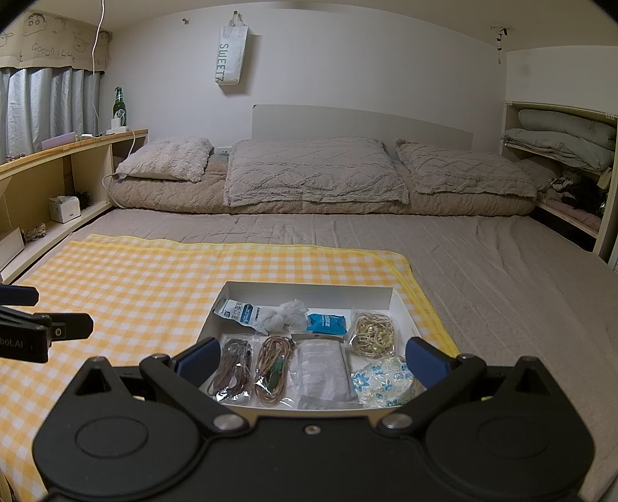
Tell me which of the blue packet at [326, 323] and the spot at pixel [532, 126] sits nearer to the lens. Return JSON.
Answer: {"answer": "blue packet at [326, 323]"}
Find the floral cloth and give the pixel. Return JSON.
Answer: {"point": [381, 380]}
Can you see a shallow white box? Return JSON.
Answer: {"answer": true}
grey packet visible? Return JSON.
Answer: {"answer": true}
